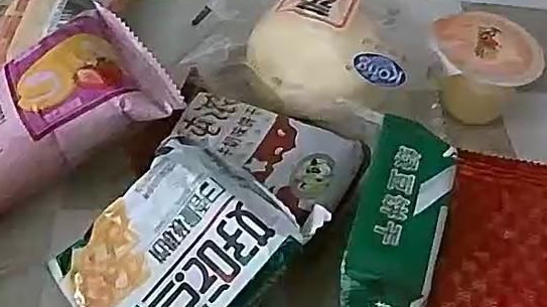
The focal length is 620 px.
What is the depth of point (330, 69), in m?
0.213
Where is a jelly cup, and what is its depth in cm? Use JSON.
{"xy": [485, 52], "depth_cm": 21.8}
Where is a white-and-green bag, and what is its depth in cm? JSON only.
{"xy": [182, 273], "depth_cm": 17.4}
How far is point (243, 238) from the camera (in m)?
0.170
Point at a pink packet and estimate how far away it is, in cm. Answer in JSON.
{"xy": [37, 129], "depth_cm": 19.9}
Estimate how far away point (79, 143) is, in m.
0.204
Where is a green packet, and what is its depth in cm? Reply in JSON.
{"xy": [396, 253], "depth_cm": 16.4}
